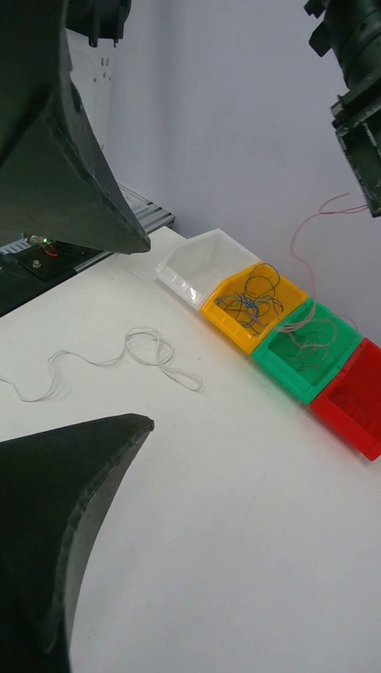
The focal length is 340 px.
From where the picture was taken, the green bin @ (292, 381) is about 54cm away.
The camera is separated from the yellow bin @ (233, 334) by 58cm.
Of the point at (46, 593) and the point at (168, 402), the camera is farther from the point at (168, 402).
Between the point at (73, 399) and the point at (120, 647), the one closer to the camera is the point at (120, 647).
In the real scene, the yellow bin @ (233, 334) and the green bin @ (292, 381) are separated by 12cm, point to point.
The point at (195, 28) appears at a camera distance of 62cm.
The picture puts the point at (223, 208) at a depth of 78cm.
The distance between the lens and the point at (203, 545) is 39cm.
